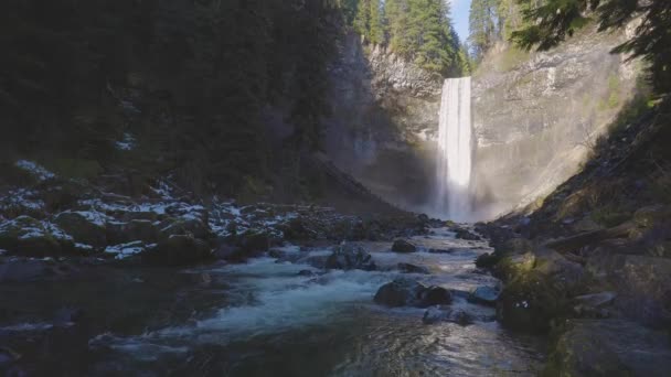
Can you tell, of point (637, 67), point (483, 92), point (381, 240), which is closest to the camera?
point (381, 240)

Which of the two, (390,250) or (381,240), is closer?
(390,250)

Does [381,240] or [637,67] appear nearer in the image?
[381,240]

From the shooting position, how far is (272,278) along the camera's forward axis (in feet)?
31.2

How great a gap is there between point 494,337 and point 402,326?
126cm

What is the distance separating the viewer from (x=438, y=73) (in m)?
44.8

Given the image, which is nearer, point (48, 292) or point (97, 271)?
point (48, 292)

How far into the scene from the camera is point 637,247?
6.39 metres

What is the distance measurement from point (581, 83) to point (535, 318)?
123 feet

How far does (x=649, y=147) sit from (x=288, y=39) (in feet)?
67.0

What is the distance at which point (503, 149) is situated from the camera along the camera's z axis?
138 ft

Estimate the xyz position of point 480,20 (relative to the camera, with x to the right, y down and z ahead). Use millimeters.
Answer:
(20223, -23452, 56062)

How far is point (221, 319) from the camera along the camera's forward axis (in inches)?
248

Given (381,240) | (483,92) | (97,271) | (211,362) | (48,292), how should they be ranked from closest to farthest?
(211,362) → (48,292) → (97,271) → (381,240) → (483,92)

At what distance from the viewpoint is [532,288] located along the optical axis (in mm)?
5797

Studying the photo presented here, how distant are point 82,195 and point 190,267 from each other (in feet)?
15.5

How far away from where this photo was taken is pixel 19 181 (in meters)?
11.7

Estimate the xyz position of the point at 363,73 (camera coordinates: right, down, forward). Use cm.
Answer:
(307, -1259, 4391)

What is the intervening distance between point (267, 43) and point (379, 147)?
2578cm

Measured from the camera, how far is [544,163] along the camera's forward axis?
1468 inches

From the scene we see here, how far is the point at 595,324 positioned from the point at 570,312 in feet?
4.25

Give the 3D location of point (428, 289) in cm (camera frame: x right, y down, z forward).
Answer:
(169, 183, 728)

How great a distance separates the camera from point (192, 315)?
637 centimetres
